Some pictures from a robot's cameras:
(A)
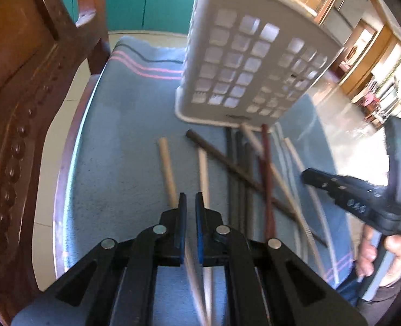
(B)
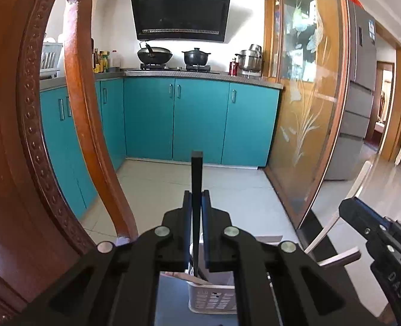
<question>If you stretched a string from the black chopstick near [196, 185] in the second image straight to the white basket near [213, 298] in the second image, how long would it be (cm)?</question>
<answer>Approximately 20.0 cm</answer>
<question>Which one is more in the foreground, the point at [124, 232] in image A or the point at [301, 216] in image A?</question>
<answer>The point at [124, 232] in image A</answer>
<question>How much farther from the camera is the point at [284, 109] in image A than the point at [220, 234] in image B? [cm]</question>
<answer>8.6 cm</answer>
